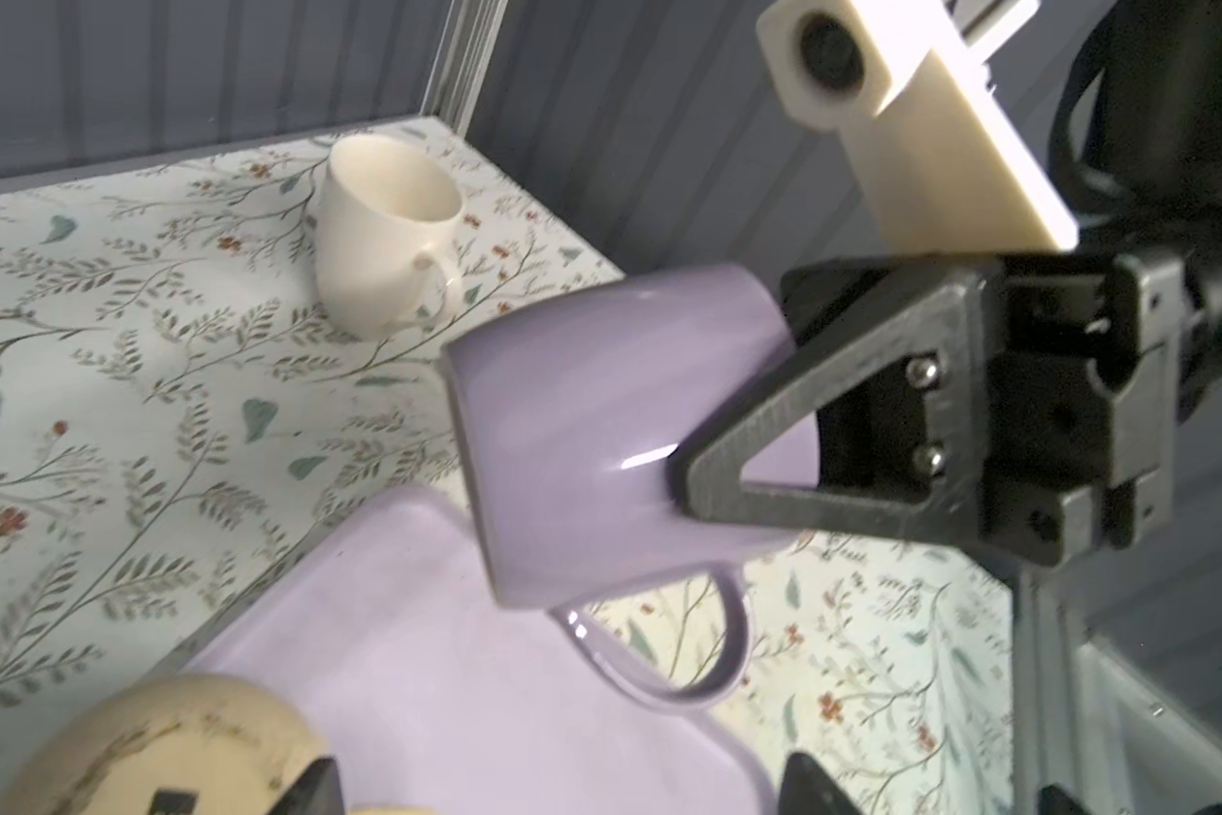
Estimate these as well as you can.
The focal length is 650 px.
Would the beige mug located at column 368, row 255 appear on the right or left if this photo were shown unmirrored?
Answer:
left
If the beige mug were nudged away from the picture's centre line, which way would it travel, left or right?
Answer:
left
